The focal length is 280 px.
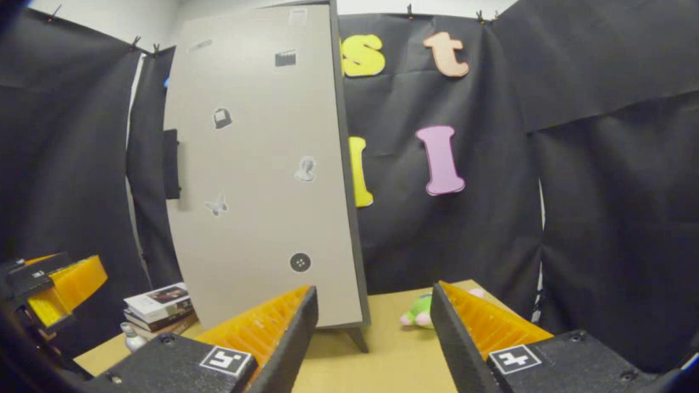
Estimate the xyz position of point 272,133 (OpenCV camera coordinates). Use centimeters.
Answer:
(-15.4, -13.9, 50.9)

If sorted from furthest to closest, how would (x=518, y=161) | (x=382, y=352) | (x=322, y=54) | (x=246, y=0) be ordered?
(x=246, y=0) > (x=518, y=161) > (x=382, y=352) > (x=322, y=54)

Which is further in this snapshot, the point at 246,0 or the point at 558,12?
the point at 246,0

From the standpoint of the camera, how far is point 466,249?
1.044m

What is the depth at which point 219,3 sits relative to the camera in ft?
4.075

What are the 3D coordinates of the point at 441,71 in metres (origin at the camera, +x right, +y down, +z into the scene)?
(0.395, -0.620, 1.027)

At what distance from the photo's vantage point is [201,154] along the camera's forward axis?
0.510m

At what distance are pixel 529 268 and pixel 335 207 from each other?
1.036 meters

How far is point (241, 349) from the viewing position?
0.273ft

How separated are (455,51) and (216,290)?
1.363 metres

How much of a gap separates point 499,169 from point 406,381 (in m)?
0.949

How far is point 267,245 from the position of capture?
524mm

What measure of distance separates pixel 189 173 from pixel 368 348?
0.655m

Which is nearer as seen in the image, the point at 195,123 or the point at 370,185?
the point at 195,123

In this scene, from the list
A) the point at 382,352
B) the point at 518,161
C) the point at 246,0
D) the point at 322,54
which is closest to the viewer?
the point at 322,54

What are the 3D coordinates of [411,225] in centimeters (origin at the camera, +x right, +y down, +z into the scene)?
(24.5, 13.4, 105.9)

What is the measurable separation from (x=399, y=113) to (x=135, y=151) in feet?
4.062

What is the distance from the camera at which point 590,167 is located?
69.7 centimetres

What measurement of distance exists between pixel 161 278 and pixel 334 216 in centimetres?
108.0

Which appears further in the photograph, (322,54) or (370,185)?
(370,185)

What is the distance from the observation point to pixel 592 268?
0.705 m

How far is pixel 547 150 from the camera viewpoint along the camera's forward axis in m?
0.880

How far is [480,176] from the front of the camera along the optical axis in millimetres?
1023
